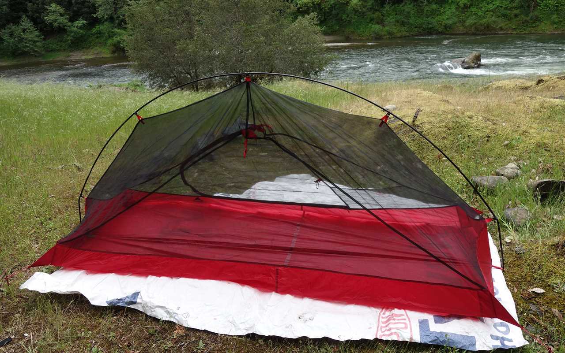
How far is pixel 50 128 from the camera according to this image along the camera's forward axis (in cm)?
605

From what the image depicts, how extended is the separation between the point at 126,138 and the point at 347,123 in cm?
403

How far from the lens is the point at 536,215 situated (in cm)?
322

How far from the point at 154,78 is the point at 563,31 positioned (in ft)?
84.5

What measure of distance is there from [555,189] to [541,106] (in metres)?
3.03

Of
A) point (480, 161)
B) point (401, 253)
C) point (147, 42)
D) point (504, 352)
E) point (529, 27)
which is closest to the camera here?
point (504, 352)

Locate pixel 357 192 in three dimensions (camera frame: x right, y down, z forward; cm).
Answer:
(52, 11, 259)

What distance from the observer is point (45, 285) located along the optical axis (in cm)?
260

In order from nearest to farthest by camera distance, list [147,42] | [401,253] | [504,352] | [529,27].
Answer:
1. [504,352]
2. [401,253]
3. [147,42]
4. [529,27]

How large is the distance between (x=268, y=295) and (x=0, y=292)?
1.91 meters

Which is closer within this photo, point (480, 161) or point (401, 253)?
point (401, 253)

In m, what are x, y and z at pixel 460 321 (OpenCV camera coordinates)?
(1.05, 0.86, 2.23)

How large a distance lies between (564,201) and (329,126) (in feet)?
7.45

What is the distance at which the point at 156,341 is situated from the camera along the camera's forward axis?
2.28 m

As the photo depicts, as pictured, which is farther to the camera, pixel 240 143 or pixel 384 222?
pixel 240 143

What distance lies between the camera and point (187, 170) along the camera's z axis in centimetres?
298

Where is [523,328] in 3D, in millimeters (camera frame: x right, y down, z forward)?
(1387, 880, 2174)

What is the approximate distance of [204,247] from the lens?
2.81 metres

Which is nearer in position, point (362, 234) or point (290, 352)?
point (290, 352)

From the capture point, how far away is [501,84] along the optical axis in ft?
29.6

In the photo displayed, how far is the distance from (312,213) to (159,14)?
14491mm

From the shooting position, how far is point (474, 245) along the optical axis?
8.54ft

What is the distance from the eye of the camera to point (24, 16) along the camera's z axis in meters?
31.1
